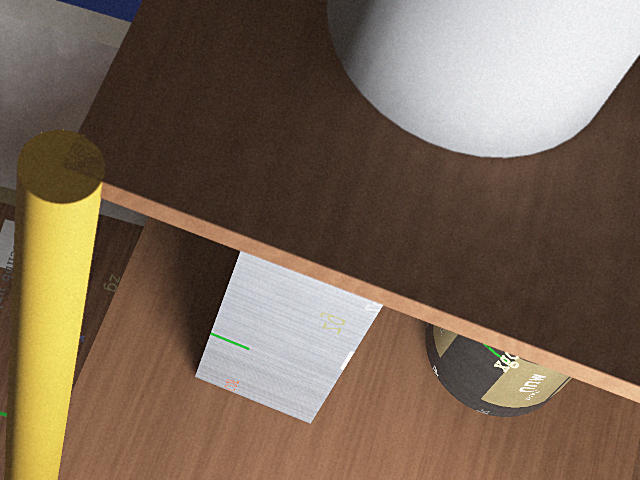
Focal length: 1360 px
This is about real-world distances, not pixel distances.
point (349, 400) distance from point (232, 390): 5.5cm.
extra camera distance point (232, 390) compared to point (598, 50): 28.1cm.
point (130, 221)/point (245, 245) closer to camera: Point (245, 245).
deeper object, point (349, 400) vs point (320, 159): Point (349, 400).
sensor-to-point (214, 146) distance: 35.3cm.
